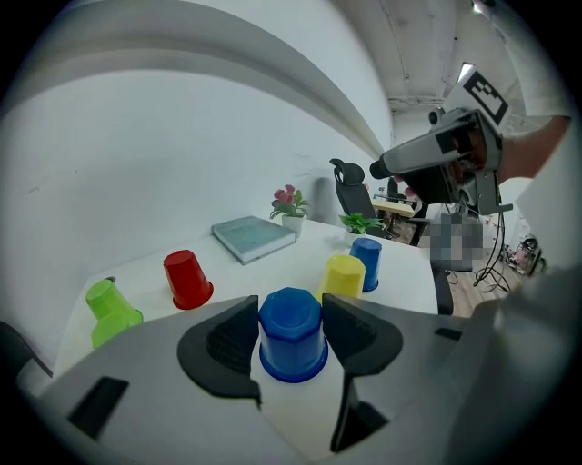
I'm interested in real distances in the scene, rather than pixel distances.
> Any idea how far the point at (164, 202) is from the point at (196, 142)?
8.2 in
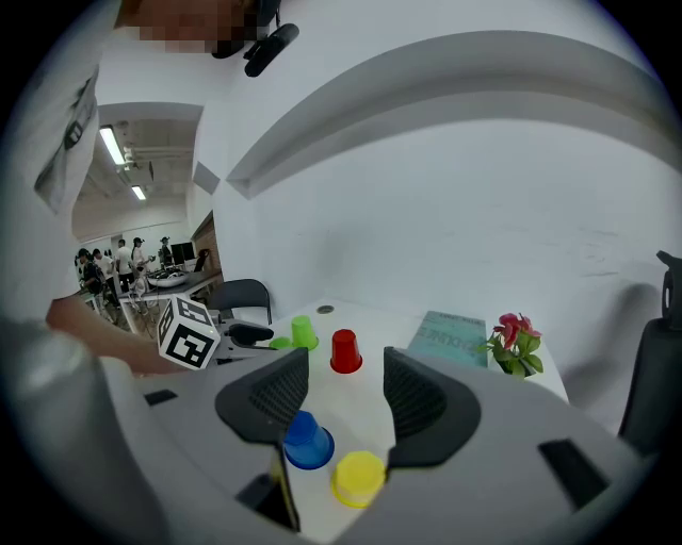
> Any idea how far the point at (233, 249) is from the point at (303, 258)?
24.5 in
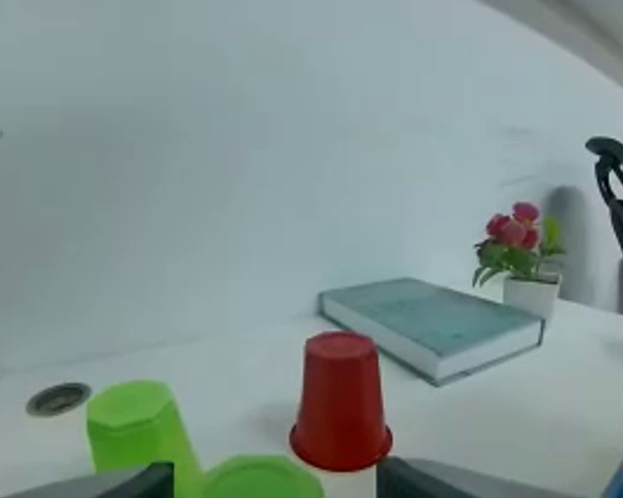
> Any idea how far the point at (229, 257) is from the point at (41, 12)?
15.1 in
